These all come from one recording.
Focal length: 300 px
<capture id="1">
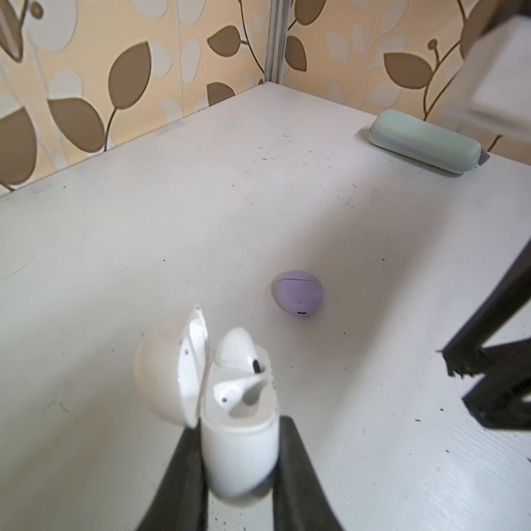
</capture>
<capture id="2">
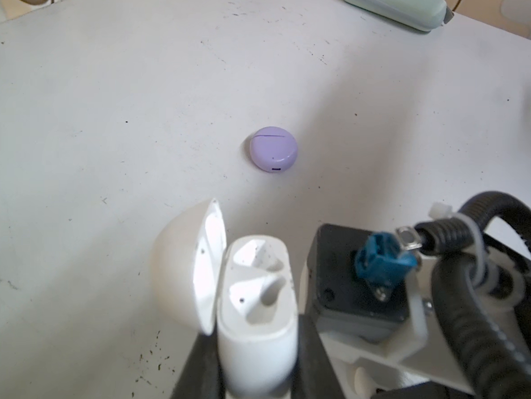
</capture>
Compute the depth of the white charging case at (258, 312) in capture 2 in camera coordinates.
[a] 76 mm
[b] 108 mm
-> a
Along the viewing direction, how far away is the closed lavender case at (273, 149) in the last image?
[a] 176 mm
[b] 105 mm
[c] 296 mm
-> c
